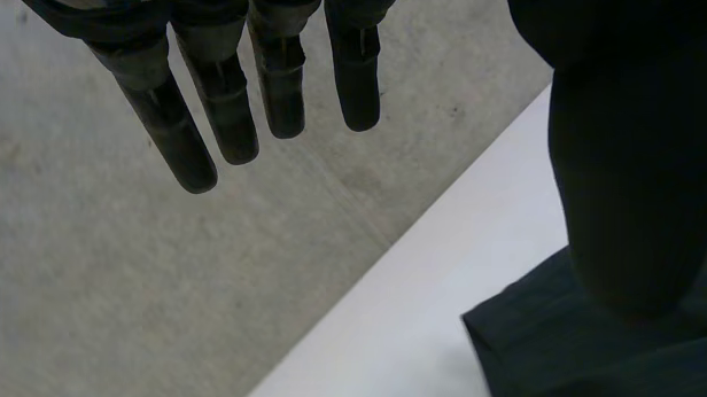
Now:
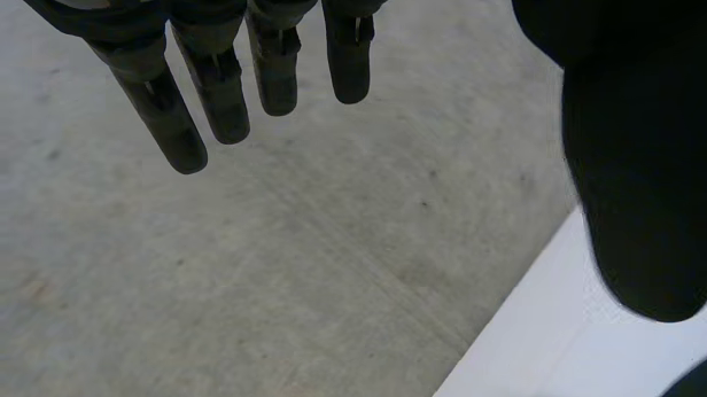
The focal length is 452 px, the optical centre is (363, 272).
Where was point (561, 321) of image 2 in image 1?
[464, 230]
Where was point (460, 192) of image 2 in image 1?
[402, 114]
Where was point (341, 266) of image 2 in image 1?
[294, 165]
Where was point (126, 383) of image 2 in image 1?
[98, 245]
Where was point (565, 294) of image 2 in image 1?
[471, 210]
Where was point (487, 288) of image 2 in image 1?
[412, 199]
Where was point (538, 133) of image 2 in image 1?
[475, 71]
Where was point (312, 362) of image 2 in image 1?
[262, 243]
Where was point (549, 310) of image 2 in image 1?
[457, 221]
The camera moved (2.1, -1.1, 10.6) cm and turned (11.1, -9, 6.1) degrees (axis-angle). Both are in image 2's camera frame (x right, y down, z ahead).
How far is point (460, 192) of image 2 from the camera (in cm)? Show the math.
In image 1: (402, 114)
Lens distortion: small
With the camera's turn undone = (402, 114) rotated by (-11.1, 9, -6.1) degrees = (459, 198)
Parallax in y = 198 - 192 = 6 px, too small to triangulate
Depth ≈ 55.1 cm
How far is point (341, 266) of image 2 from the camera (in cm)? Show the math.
In image 1: (294, 165)
Lens distortion: small
With the camera's turn undone = (294, 165) rotated by (-11.1, 9, -6.1) degrees = (360, 259)
Parallax in x = 360 - 341 = 19 px
Pixels from centre = 360 - 363 = -3 px
Depth = (focal length · move right - pixels from centre · move ahead) / parallax = (452 · 2.1 - (-3) · 10.6) / 19 = (949.2 - (-31.8)) / 19 = 981 / 19 = 51.6 cm
